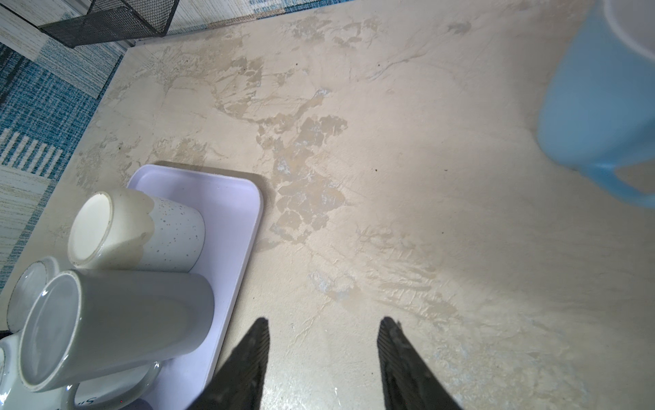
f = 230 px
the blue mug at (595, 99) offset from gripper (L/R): Right by 145 mm.
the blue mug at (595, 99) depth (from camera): 121 mm.
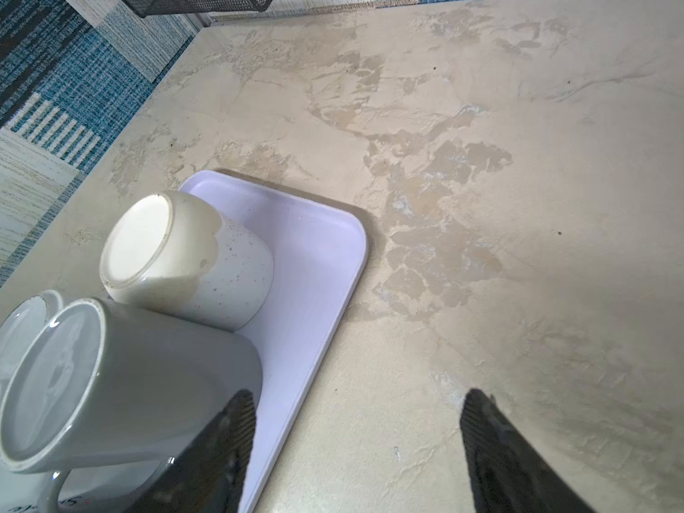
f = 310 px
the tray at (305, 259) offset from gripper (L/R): Left by 43 mm.
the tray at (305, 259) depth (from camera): 268 mm.
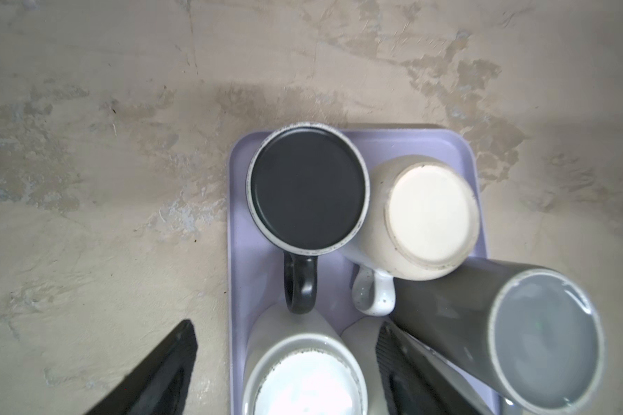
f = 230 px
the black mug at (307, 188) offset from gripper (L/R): Right by 13 mm.
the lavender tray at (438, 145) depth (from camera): 267 mm.
